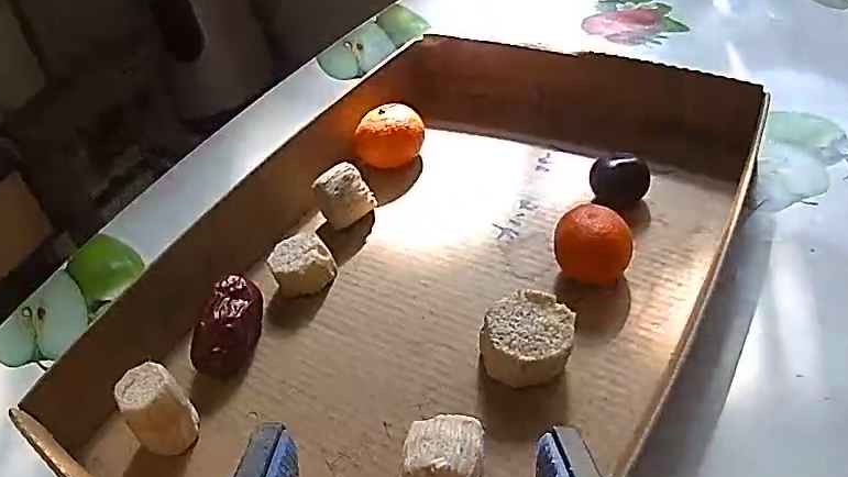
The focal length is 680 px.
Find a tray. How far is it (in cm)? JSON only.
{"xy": [352, 362], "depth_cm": 26.2}
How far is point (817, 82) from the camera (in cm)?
33.7
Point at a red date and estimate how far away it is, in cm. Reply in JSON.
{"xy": [230, 322], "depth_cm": 26.5}
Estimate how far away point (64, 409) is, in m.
0.252
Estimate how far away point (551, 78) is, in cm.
34.7
